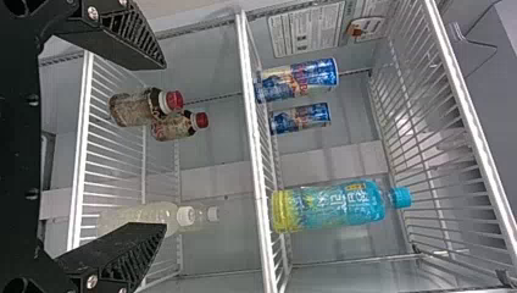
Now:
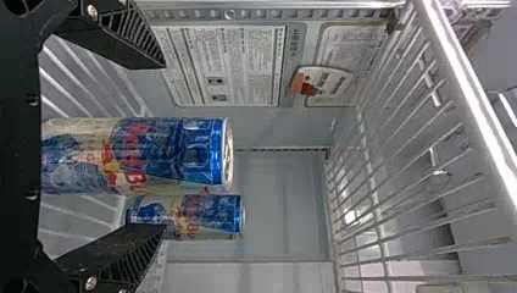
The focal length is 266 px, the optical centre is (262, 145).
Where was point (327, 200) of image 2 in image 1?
[373, 103]
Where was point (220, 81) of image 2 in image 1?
[304, 38]
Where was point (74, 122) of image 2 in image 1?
[271, 70]
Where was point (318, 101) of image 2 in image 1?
[363, 38]
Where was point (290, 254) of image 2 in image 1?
[353, 141]
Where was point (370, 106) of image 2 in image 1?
[397, 36]
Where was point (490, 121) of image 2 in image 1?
[445, 38]
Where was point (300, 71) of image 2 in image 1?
[353, 23]
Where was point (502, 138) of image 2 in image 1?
[449, 44]
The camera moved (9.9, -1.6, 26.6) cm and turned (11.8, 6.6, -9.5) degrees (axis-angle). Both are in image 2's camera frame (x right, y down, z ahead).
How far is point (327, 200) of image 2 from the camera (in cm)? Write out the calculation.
In image 1: (373, 103)
Lens distortion: small
Corrected for the turn = (373, 103) rotated by (-11.8, -6.6, 9.5) degrees = (339, 174)
Shift in y = 174 - 200 = -26 px
Pixels from centre = 174 - 145 = 29 px
Depth = (focal length * move down - pixels from centre * move ahead) / shift = (266 * (-1.6) - 29 * 26.6) / (-26) = (-425.6 - 771.4) / (-26) = -1197 / (-26) = 46.0 cm
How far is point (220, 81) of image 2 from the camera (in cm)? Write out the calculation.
In image 1: (304, 38)
Lens distortion: small
Corrected for the turn = (304, 38) rotated by (-11.8, -6.6, 9.5) degrees = (283, 104)
Shift in x = 283 - 220 = 63 px
Pixels from centre = 283 - 262 = 21 px
Depth = (focal length * move right - pixels from centre * move ahead) / shift = (266 * 9.9 - 21 * 26.6) / 63 = (2633.4 - 558.6) / 63 = 2074.8 / 63 = 32.9 cm
